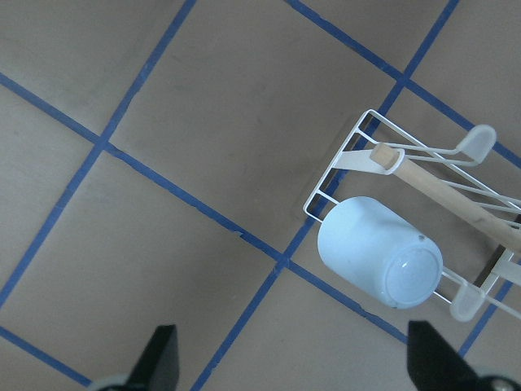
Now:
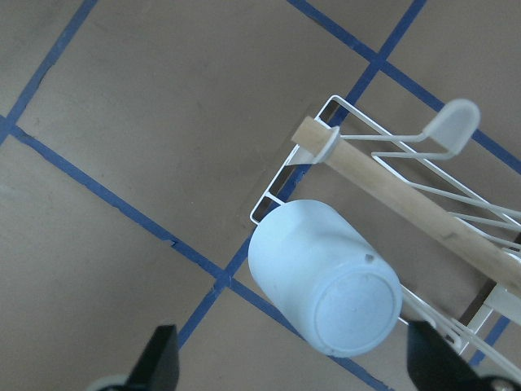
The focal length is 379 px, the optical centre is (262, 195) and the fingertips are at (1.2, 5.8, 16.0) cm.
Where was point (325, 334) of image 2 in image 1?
[392, 292]
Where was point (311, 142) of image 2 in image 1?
[385, 160]
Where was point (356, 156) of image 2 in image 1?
[417, 170]
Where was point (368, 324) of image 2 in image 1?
[420, 284]
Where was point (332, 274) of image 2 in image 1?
[397, 250]
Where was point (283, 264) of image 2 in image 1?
[355, 245]
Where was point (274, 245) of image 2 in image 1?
[344, 232]
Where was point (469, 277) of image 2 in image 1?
[478, 252]
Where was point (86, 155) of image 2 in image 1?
[168, 165]
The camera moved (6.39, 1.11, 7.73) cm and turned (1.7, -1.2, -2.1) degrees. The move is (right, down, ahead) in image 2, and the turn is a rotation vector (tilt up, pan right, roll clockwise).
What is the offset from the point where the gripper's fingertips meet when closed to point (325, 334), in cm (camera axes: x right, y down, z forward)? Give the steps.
Match in image 1: (392, 292)
Lens distortion: small
With the camera's turn undone = (392, 292) rotated by (-1.7, 1.2, 2.1) degrees = (398, 310)
Shift in x = 398 − 325 = 73 px
Pixels from centre = 398 − 262 = 136 px
Depth = (focal length × move right − pixels from centre × move ahead) ÷ shift = (379 × 6.39 − 136 × 7.73) ÷ 73 = (2421.81 − 1051.28) ÷ 73 = 1370.53 ÷ 73 = 18.8 cm
Right of the camera = (x − centre x) × depth ÷ focal length = (325 − 262) × 18.8 ÷ 379 = 3.1 cm
Down from the camera = (y − centre y) × depth ÷ focal length = (334 − 195) × 18.8 ÷ 379 = 6.9 cm
Offset = (right, down, depth) − fingertips = (3.1, 6.9, 18.8) − (1.2, 5.8, 16.0) = (1.9, 1.1, 2.8) cm
Between the fingers? no
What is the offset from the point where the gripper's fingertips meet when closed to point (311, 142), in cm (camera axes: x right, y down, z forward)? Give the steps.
Match in image 1: (385, 160)
Lens distortion: small
With the camera's turn undone = (385, 160) rotated by (-1.7, 1.2, 2.1) degrees = (395, 176)
Shift in x = 395 − 311 = 84 px
Pixels from centre = 395 − 262 = 133 px
Depth = (focal length × move right − pixels from centre × move ahead) ÷ shift = (379 × 6.39 − 133 × 7.73) ÷ 84 = (2421.81 − 1028.09) ÷ 84 = 1393.72 ÷ 84 = 16.6 cm
Right of the camera = (x − centre x) × depth ÷ focal length = (311 − 262) × 16.6 ÷ 379 = 2.1 cm
Down from the camera = (y − centre y) × depth ÷ focal length = (142 − 195) × 16.6 ÷ 379 = -2.3 cm
Offset = (right, down, depth) − fingertips = (2.1, -2.3, 16.6) − (1.2, 5.8, 16.0) = (0.9, -8.1, 0.6) cm
Between the fingers? no
